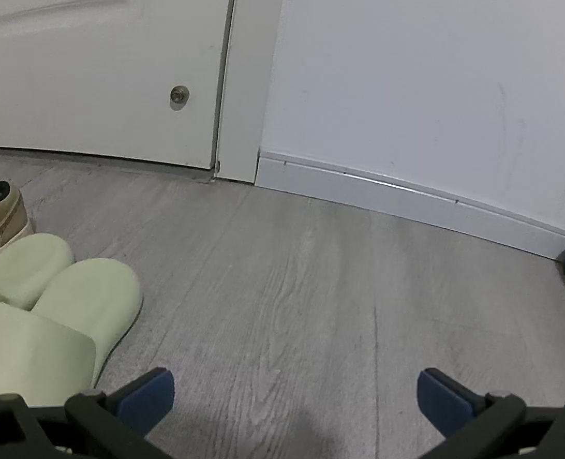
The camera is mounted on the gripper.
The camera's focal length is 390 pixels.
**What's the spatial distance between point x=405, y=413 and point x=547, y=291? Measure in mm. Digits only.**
356

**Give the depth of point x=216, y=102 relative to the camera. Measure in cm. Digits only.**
56.6

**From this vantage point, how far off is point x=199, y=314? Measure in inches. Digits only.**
13.7

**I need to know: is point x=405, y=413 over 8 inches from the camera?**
yes

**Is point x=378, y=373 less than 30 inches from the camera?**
yes

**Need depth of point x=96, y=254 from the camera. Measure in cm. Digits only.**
40.6

